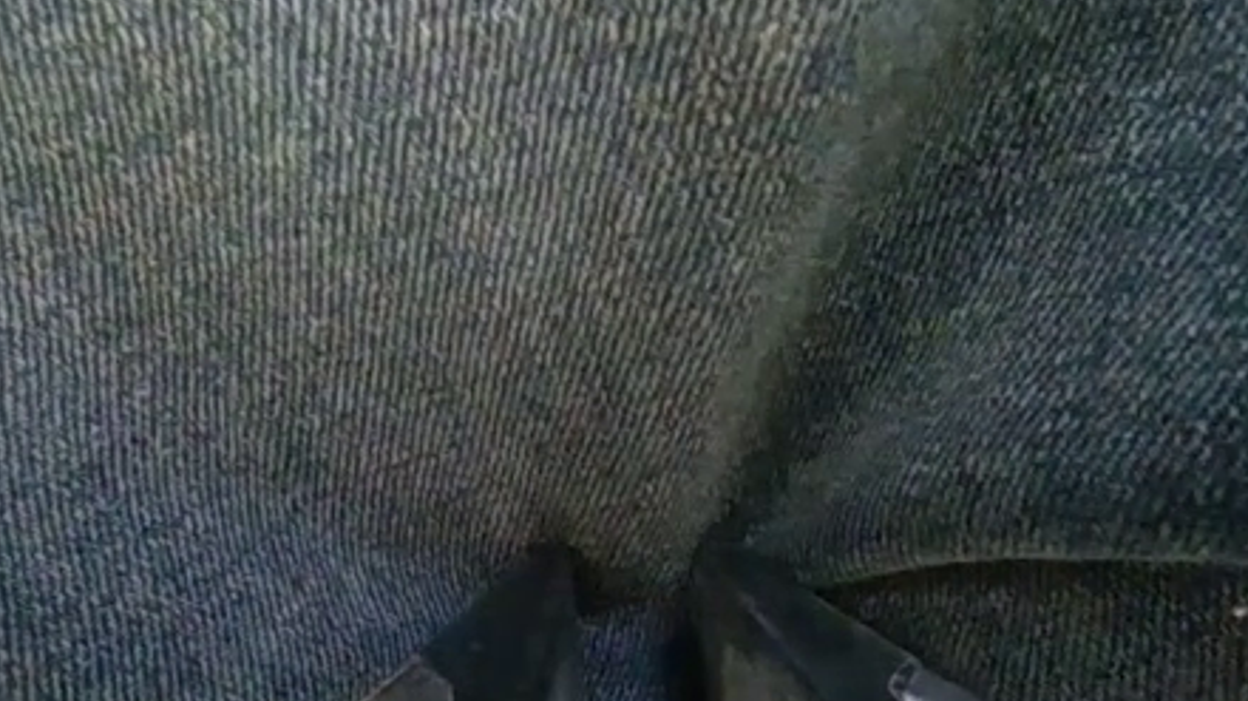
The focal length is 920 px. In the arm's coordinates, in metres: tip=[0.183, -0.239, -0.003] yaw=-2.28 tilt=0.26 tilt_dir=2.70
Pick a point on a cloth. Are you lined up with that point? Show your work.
Cloth: at (259, 259)
Where the gripper would land: (629, 581)
Offset right in the image ≈ -0.039 m
Offset up in the image ≈ 0.039 m
Image right, in the arm's axes = (cos(yaw), sin(yaw)) = (cos(-2.28), sin(-2.28)) = (-0.651, -0.759)
Image up, in the arm's axes = (-sin(yaw), cos(yaw)) = (0.759, -0.651)
Move = offset right × image right + offset up × image up = -0.039 × (-0.651, -0.759) + 0.039 × (0.759, -0.651) = (0.055, 0.004) m
Target = tip + move = (0.183, -0.239) + (0.055, 0.004) = (0.238, -0.235) m
Length of the move = √(0.055² + 0.004²) = 0.055 m
Lined up (within 0.02 m)? 0.055 ≥ 0.02, so no
